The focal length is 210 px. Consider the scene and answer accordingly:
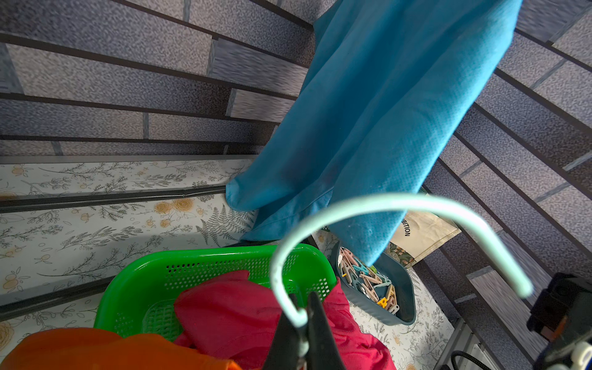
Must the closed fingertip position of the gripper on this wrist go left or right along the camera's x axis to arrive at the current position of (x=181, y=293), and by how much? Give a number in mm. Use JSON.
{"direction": "left", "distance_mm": 196}

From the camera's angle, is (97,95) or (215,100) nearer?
(97,95)

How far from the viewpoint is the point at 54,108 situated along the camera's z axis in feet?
1.270

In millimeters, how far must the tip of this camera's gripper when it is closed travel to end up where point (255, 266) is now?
335

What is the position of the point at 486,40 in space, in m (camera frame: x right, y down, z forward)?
(0.101, -0.073, 0.112)

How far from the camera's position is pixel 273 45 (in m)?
0.503

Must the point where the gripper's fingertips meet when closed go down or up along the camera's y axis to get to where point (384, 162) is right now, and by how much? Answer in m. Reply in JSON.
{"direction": "up", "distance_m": 0.062}

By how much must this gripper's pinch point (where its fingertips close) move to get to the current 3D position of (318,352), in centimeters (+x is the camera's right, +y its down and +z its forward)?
(0.6, -0.3, -3.3)

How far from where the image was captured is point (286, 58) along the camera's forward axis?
54.2 centimetres

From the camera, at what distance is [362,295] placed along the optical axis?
19.46 inches

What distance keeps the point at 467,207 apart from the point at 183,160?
0.858 meters

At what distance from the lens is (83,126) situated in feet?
1.410

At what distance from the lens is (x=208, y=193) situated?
512 millimetres

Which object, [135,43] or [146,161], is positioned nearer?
[135,43]

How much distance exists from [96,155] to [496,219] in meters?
1.062

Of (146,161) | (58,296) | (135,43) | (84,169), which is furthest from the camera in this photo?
(146,161)

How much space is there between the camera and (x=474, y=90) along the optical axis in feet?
0.367

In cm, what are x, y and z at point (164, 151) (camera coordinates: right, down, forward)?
(-36.4, -8.1, 56.0)

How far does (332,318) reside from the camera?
39.0 centimetres

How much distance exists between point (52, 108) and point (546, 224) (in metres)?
1.124

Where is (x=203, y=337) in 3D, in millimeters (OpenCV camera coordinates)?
(-143, 215, 311)

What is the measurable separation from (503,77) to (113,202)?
988 mm

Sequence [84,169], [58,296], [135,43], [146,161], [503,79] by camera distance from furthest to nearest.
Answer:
1. [503,79]
2. [146,161]
3. [84,169]
4. [135,43]
5. [58,296]

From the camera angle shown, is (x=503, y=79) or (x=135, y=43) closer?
(x=135, y=43)

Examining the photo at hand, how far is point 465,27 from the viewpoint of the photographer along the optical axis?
0.132 metres

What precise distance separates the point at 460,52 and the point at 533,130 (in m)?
0.666

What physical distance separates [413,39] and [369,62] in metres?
0.062
